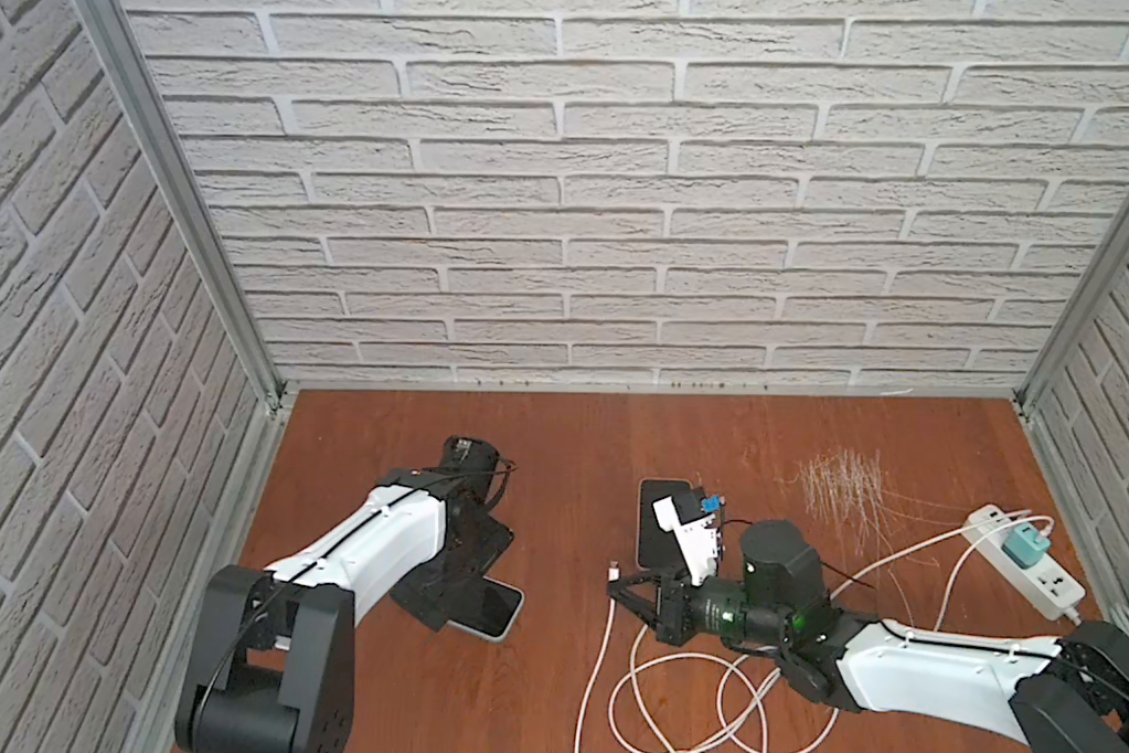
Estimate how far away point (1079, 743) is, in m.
0.468
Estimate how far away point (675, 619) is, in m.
0.757
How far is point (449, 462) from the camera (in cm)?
79.2
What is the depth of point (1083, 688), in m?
0.525
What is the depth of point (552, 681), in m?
0.937
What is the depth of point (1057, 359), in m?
1.180
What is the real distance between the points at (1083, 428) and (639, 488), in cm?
64.9
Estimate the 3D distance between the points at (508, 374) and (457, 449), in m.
0.472
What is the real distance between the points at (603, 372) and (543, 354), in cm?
9.7
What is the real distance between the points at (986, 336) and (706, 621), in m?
0.716
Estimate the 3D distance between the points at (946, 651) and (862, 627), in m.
0.102
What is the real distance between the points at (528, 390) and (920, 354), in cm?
60.7
